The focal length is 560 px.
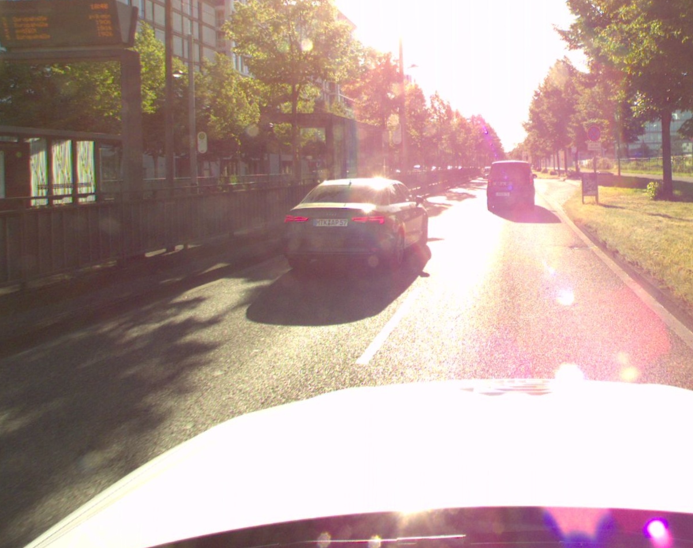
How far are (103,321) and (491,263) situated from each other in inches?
206

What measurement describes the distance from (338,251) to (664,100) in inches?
703

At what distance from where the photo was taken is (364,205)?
808cm

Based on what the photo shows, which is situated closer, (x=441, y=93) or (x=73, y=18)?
(x=73, y=18)

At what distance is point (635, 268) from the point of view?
724cm

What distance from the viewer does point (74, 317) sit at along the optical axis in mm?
6537

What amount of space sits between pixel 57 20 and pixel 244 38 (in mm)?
6339

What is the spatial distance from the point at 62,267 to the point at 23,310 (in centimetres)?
75

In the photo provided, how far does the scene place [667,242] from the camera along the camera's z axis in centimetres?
869

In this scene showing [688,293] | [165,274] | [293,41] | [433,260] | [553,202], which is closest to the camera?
[688,293]

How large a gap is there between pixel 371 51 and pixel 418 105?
1003 centimetres

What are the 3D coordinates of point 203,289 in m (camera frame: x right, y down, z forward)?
(-1.74, 0.14, 8.25)

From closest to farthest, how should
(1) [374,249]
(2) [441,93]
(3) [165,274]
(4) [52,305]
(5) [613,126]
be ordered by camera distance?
(4) [52,305] → (1) [374,249] → (3) [165,274] → (5) [613,126] → (2) [441,93]

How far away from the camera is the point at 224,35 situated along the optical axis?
1406 centimetres

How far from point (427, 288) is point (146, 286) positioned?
3369mm

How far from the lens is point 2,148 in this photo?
22.2 meters

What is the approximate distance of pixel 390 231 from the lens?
27.8 ft

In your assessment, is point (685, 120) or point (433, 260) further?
point (685, 120)

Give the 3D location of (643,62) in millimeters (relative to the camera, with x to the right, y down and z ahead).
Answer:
(7846, -5454, 13009)

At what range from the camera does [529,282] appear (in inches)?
290

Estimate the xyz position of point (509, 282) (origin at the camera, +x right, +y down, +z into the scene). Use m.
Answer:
(2.18, 0.16, 7.33)

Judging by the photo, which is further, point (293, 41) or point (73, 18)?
point (293, 41)

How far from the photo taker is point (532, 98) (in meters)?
57.4
